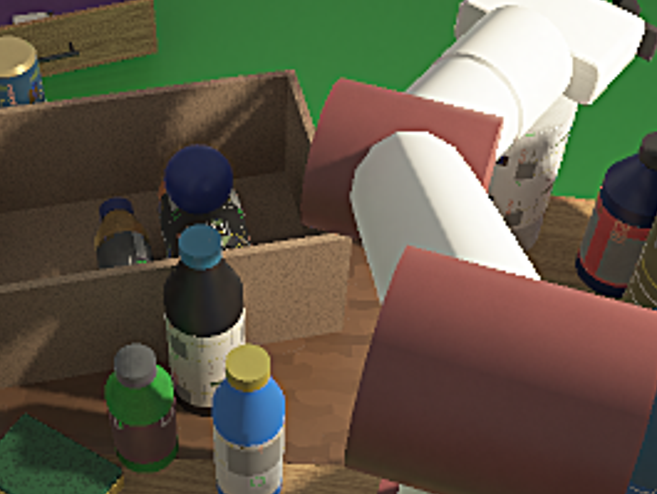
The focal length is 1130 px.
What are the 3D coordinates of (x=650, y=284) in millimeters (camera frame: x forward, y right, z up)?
(882, 247, -30)

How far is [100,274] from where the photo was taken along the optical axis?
2.772 ft

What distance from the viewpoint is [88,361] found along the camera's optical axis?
91.6 centimetres

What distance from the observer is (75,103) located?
3.168ft

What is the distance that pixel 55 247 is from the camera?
1.013 metres

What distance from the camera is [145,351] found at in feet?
2.639

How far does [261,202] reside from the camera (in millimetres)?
1061

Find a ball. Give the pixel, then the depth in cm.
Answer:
(199,179), 90.8 cm

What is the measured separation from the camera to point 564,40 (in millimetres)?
676

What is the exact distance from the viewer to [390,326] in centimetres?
37.1
